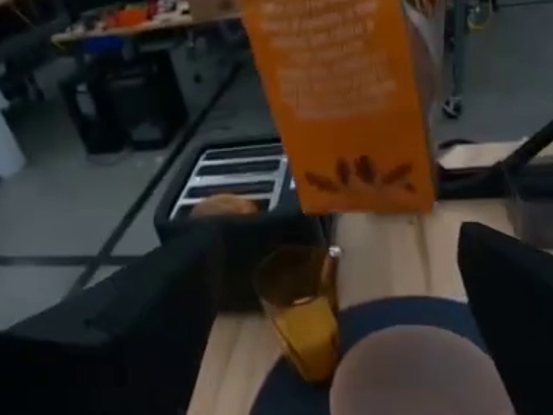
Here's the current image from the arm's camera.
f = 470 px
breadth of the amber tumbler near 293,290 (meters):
0.07
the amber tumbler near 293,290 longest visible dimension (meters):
0.16
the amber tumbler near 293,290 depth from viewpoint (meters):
0.53
